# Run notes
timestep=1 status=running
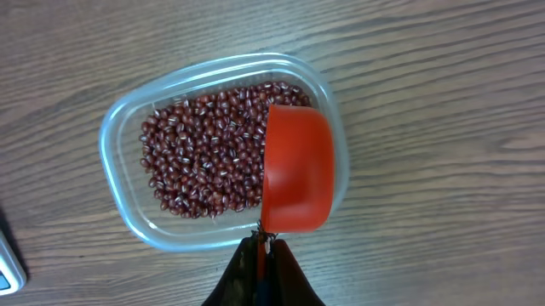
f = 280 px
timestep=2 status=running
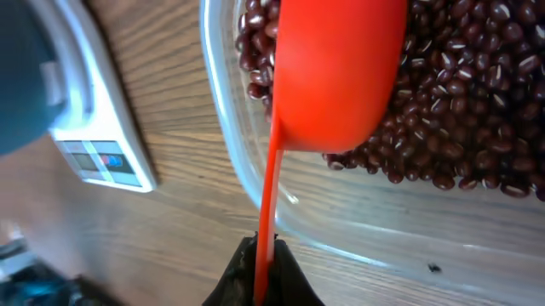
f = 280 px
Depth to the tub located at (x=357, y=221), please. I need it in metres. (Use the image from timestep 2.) 0.178 m
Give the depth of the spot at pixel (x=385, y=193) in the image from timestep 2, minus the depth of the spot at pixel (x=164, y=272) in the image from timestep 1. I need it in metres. -0.118 m
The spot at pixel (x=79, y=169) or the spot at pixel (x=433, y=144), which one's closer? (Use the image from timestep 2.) the spot at pixel (x=433, y=144)
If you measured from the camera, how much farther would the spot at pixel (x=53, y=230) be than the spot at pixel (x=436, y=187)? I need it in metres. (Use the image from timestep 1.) 0.040 m
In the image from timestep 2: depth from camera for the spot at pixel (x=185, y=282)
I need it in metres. 0.350 m
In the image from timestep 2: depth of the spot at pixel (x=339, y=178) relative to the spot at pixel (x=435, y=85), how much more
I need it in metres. 0.070 m
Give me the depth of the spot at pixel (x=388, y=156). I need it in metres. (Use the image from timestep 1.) 0.239 m
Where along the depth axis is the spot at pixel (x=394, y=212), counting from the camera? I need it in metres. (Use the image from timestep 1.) 0.248 m
